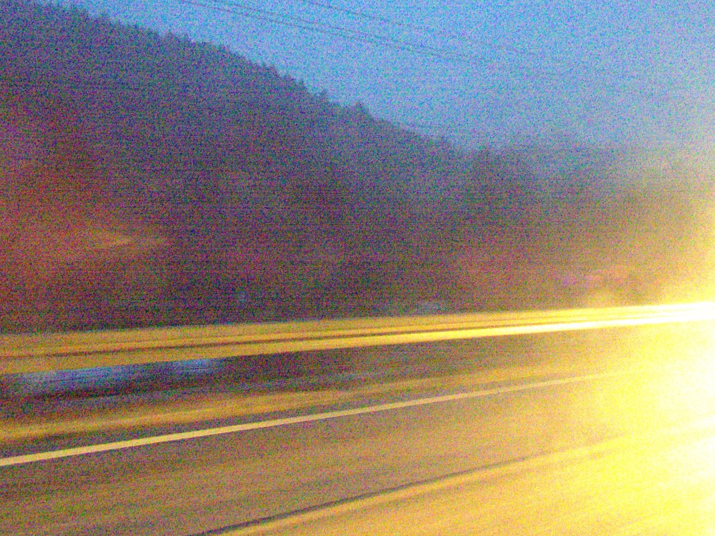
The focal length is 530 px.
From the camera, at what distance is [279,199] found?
69.6ft

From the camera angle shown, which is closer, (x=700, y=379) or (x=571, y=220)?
(x=700, y=379)

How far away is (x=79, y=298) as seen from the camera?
58.7 feet

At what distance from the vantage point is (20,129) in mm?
15727

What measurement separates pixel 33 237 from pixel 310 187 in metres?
9.00

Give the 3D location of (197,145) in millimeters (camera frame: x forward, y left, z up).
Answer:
(19241, 5695, 4218)

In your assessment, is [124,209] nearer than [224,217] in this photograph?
Yes

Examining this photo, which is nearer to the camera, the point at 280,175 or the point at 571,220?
the point at 280,175

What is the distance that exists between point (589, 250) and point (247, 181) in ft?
58.0

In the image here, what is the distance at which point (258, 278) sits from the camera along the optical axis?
18.8m

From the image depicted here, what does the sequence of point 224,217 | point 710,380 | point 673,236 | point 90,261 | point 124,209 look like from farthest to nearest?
point 673,236 > point 224,217 > point 124,209 > point 90,261 > point 710,380

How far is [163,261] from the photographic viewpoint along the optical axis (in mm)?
19364

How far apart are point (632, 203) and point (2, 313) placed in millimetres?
31851

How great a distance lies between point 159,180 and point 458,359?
37.2 ft

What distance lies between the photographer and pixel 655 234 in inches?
1203

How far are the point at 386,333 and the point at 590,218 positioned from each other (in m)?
33.2

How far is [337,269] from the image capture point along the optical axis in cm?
5185

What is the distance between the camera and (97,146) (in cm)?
4827

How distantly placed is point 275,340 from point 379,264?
32.1 m

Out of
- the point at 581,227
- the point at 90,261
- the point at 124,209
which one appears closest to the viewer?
the point at 90,261

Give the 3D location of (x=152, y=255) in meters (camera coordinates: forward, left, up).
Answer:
(17.75, 6.67, 0.41)

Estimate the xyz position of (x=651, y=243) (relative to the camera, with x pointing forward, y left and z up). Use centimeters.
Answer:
(3098, -1800, 140)

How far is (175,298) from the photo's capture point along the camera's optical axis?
60.8 ft
